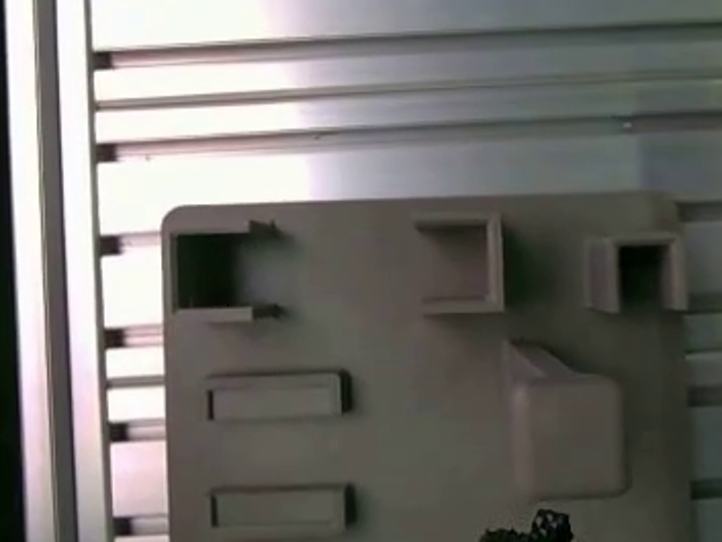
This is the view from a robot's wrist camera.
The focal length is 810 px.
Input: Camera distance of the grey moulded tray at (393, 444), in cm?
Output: Estimated at 34.0 centimeters.
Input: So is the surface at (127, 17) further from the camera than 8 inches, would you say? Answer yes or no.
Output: Yes.
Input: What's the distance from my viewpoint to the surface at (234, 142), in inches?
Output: It's roughly 14.1 inches from the lens.
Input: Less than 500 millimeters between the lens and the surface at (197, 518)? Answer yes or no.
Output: Yes.
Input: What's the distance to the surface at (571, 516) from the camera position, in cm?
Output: Its depth is about 33.2 centimeters.
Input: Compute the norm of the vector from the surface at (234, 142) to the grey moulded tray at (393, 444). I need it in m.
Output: About 0.145 meters, straight-line.
